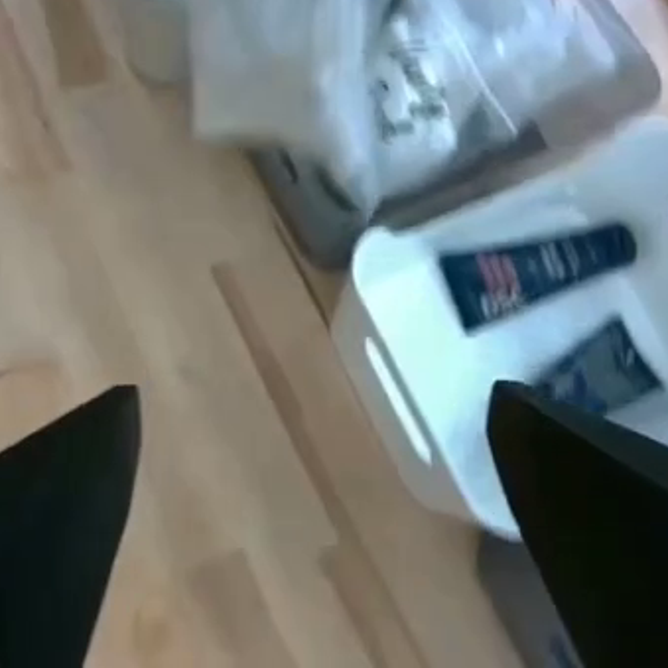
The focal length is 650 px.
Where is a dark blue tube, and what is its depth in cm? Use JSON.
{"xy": [511, 274], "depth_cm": 35.1}
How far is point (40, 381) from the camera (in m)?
0.316
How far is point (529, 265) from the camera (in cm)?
35.1
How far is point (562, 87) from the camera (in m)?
0.351
